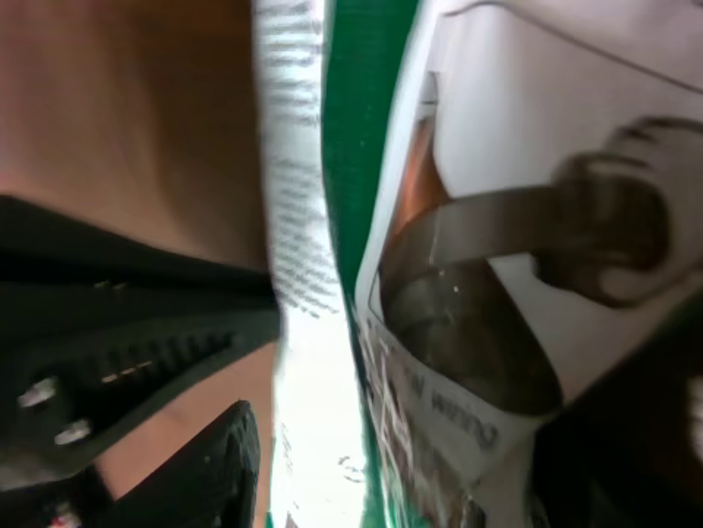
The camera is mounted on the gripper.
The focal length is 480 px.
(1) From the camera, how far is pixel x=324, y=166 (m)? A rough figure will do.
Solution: 0.10 m.
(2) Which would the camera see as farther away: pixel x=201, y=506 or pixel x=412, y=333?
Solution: Pixel x=412, y=333.
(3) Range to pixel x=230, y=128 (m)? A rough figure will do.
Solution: 0.15 m.
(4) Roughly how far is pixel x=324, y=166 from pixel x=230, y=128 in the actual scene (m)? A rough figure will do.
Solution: 0.06 m.
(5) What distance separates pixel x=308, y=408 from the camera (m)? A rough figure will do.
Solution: 0.13 m.
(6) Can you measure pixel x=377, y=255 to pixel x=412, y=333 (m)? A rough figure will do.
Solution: 0.02 m.
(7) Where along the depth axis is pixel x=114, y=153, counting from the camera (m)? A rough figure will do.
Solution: 0.22 m.
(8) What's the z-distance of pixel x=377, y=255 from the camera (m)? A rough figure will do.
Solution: 0.10 m.
